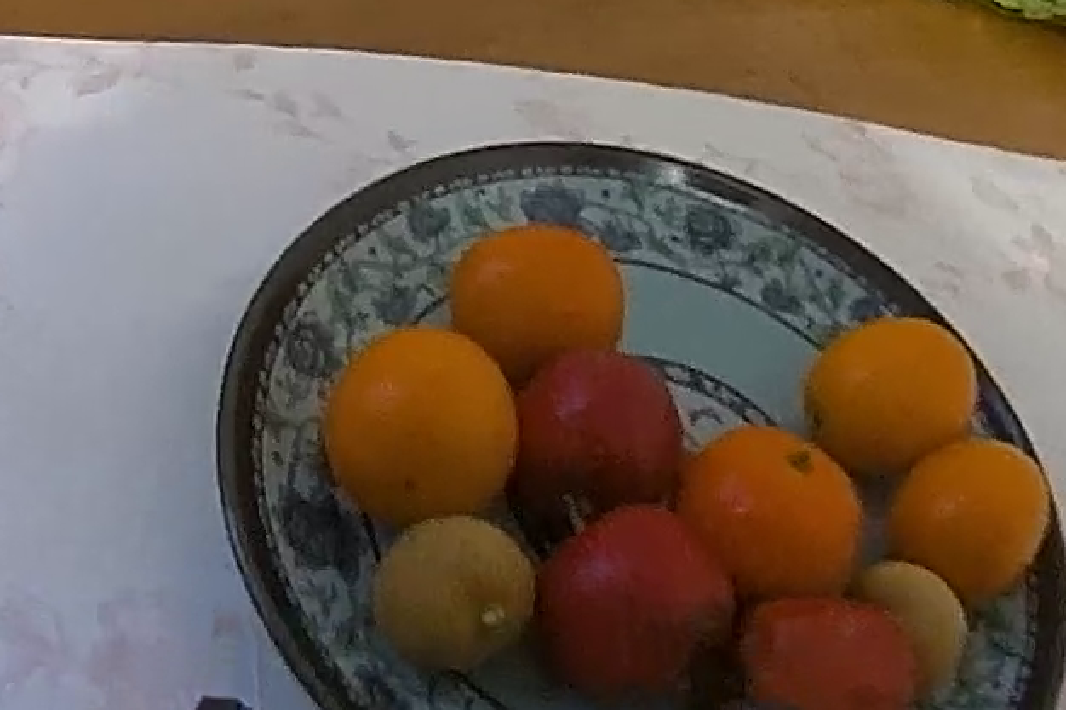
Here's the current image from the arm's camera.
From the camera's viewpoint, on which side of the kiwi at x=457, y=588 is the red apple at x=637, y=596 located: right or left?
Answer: right
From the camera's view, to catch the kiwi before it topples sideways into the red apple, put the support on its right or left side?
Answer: right
